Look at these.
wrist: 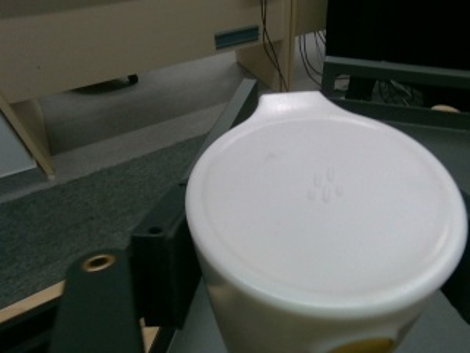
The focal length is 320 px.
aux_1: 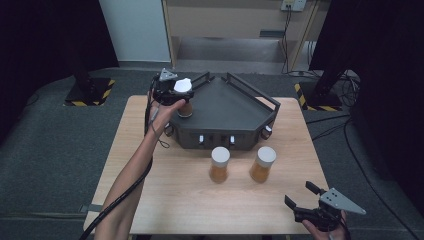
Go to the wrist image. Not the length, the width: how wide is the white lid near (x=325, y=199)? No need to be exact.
~0.06 m
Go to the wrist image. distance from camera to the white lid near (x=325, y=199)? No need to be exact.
~0.08 m
